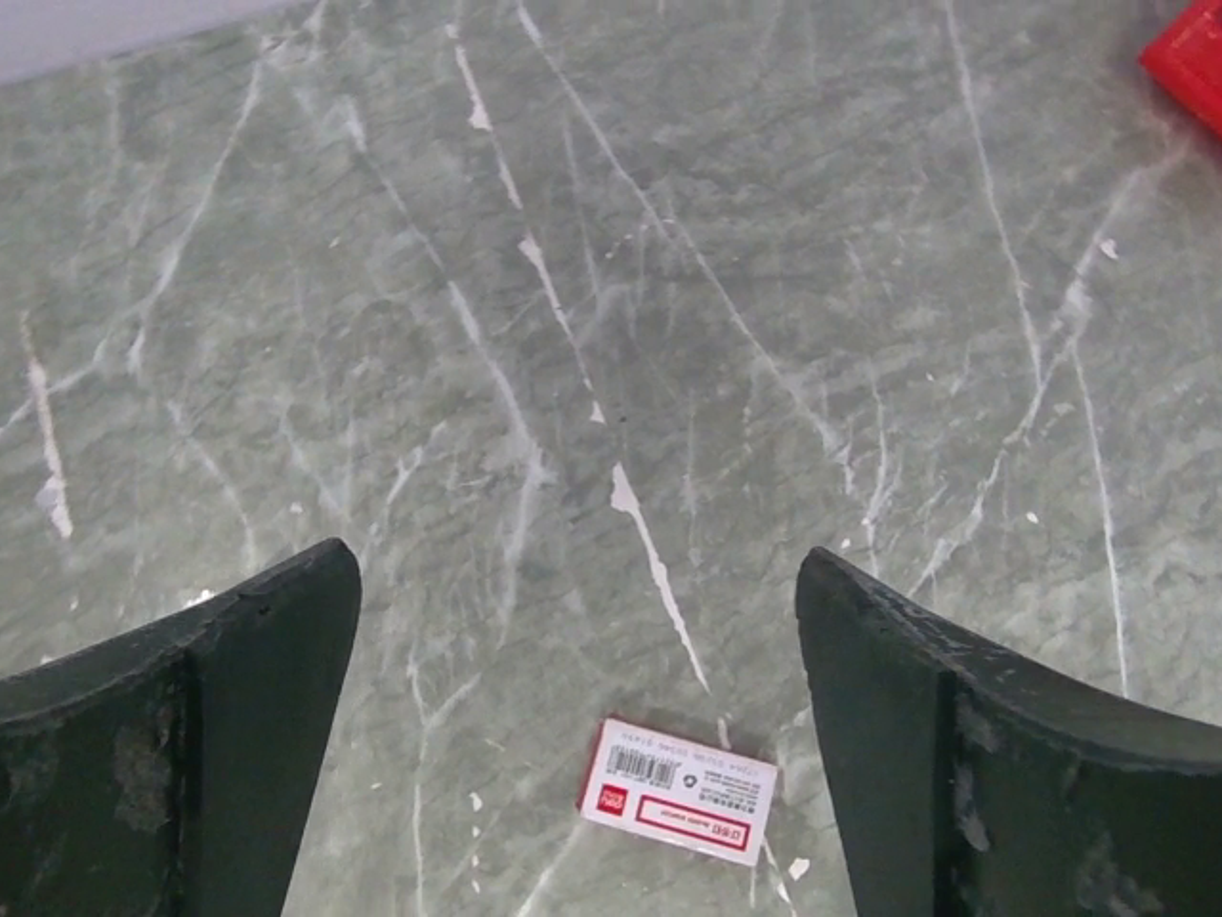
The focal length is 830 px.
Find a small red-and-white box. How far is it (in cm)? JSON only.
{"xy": [674, 791], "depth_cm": 31.0}
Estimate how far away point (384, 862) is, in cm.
31.6
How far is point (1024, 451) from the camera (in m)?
0.366
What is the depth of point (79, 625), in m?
0.331
